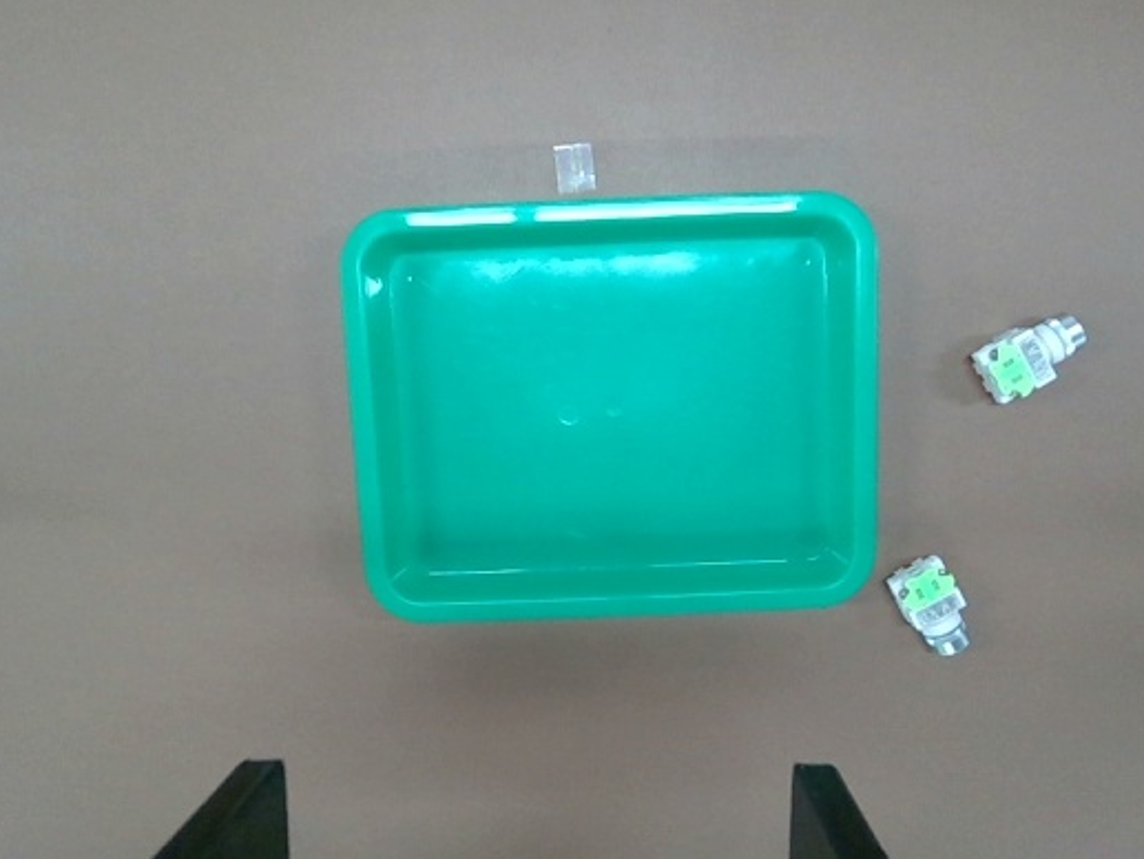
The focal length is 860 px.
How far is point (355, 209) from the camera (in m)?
0.55
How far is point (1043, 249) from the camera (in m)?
0.56
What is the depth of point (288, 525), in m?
0.59
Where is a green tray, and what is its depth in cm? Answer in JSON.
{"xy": [616, 399], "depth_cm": 57.5}
